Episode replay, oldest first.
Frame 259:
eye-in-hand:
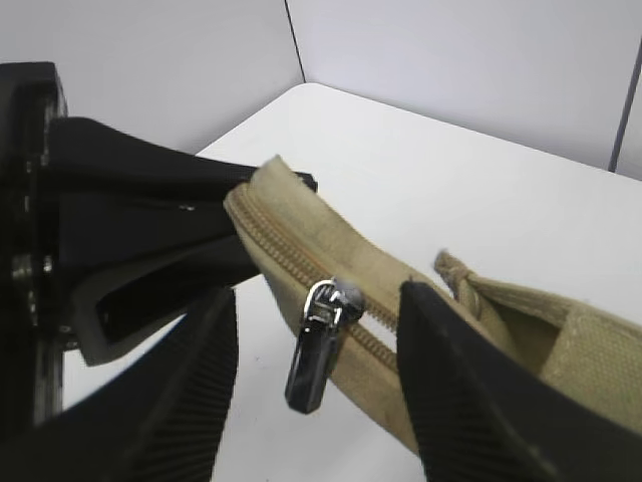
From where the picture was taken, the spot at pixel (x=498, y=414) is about 7 cm away.
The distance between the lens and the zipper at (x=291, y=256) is 13 cm.
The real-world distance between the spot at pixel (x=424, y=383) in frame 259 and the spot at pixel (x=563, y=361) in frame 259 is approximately 6 cm.
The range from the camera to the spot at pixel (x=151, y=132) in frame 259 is 68 cm.
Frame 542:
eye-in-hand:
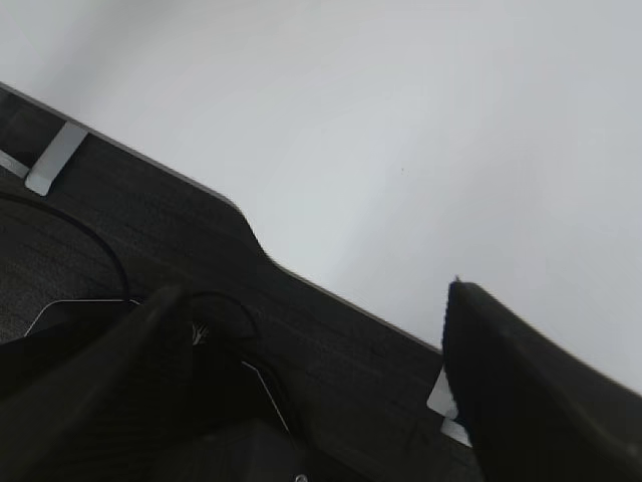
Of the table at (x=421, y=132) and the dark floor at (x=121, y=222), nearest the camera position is the table.
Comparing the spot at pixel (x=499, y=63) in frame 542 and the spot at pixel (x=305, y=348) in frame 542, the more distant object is the spot at pixel (x=305, y=348) in frame 542.
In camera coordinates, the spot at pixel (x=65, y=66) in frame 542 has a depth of 37 cm.
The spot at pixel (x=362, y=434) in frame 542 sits 105 cm from the camera.
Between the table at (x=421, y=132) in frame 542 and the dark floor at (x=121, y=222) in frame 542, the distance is 105 cm.
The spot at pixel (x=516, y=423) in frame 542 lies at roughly 8 cm from the camera.
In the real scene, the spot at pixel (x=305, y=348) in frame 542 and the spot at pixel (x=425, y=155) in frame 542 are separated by 85 cm, point to point.
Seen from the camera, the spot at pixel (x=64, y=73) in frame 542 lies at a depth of 37 cm.
